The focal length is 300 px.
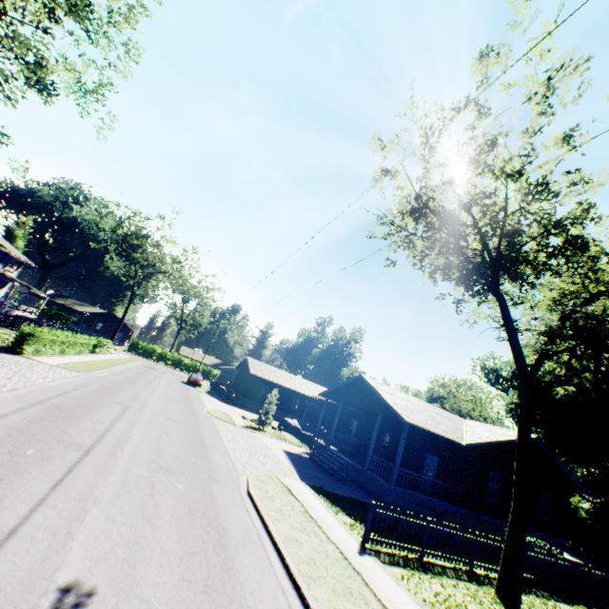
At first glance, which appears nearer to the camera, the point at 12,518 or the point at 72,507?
the point at 12,518

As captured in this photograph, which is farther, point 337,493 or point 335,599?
point 337,493

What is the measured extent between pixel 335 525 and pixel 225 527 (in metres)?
4.50

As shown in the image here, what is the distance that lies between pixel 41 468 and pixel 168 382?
3111 cm

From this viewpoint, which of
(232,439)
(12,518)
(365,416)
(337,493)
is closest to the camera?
(12,518)

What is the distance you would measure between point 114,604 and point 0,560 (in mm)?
1757

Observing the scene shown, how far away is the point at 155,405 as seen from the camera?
19422 millimetres

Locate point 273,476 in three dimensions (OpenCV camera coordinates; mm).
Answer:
(-1366, 7588, 13453)

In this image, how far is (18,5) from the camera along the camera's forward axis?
36.0ft

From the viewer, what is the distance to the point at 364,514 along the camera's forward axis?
13.4m

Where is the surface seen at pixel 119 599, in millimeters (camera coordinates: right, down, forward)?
(-2733, 4349, 4496)

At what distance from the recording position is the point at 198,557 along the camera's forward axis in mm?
6148

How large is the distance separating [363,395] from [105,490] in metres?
17.1

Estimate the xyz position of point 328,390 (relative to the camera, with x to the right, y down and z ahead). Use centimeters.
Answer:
(202, 719, 2541)

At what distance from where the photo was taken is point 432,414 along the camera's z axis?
2098cm

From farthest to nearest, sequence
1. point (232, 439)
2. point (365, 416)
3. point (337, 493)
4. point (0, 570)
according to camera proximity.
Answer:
point (365, 416) > point (232, 439) > point (337, 493) > point (0, 570)

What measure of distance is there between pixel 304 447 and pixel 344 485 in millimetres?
8450

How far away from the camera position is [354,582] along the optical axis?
7211 millimetres

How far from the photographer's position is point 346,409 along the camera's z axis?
104 ft

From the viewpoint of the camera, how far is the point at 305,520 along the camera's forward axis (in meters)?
9.90

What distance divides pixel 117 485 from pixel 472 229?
1688 cm

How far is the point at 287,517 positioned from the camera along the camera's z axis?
957 cm

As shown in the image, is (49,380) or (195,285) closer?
(49,380)
